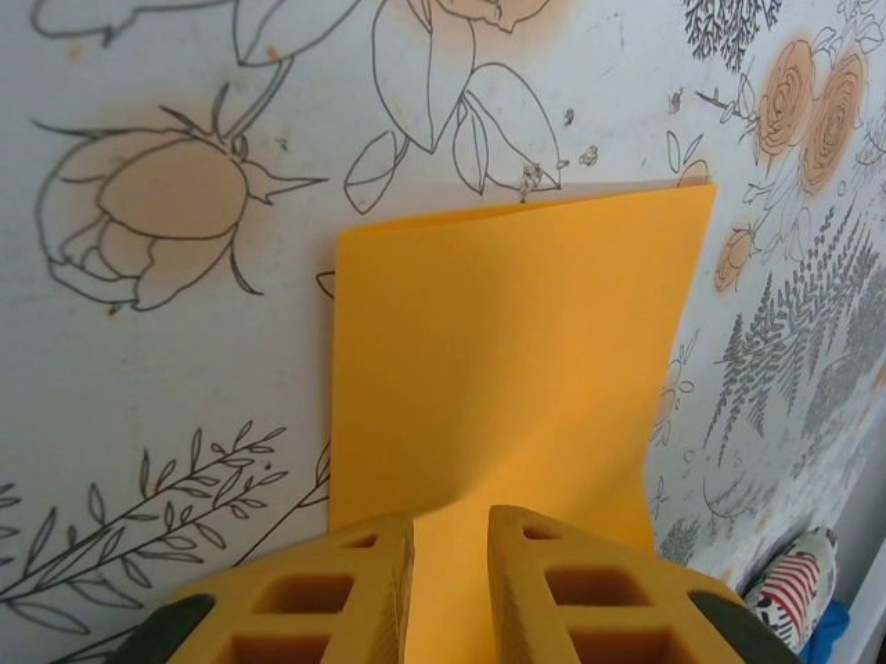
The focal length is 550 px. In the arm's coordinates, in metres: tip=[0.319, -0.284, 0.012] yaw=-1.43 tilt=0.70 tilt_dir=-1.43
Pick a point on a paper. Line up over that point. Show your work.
Paper: at (511, 360)
Spot straight below the gripper: (436, 524)
Error right in the picture ≈ 0.017 m
Error up in the picture ≈ 0.027 m
Picture right, in the arm's axes = (cos(yaw), sin(yaw)) = (cos(-1.43), sin(-1.43)) = (0.140, -0.990)
Picture up, in the arm's axes = (-sin(yaw), cos(yaw)) = (0.990, 0.140)
Move = error right × picture right + error up × picture up = 0.017 × (0.140, -0.990) + 0.027 × (0.990, 0.140) = (0.029, -0.013) m
New position = tip + move = (0.319, -0.284) + (0.029, -0.013) = (0.348, -0.297) m
Distance to move = √(0.029² + (-0.013)²) = 0.032 m
Lined up already (within 0.02 m)? 0.032 ≥ 0.02, so no
